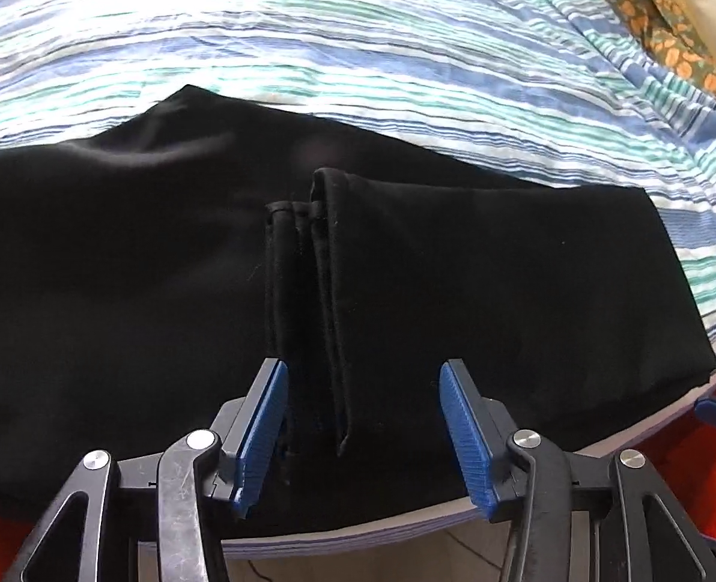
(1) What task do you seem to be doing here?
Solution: I seem to be folding a piece of black clothing.
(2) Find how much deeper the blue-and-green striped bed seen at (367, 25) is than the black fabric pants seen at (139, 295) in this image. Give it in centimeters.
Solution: 19.4 centimetres
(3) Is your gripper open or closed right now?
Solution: My gripper is open.
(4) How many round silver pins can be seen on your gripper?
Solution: Four round pins
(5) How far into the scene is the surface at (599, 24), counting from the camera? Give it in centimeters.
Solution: 59.9 centimetres
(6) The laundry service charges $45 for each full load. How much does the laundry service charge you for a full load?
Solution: It charges $45 for each full load.
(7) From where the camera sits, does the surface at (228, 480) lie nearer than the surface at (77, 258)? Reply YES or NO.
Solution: YES
